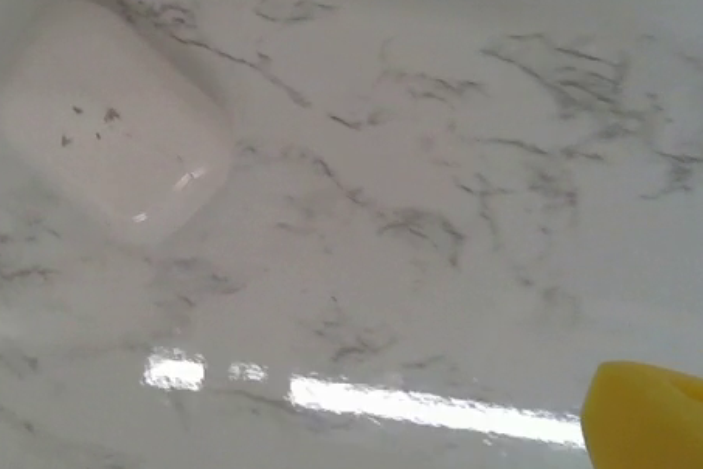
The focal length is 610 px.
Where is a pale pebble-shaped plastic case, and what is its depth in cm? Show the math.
Position in the image: (93, 106)
Edge pixels: (22, 42), (201, 205)
Apparent span = √((201 - 22)² + (205 - 42)²) = 242 px
Real span ≈ 5.9 cm
Distance = focal length · real span / apparent span = 610 · 5.9 / 242 = 14.9 cm
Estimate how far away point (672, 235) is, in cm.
16.8
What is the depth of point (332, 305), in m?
0.177
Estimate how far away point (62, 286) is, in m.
0.178
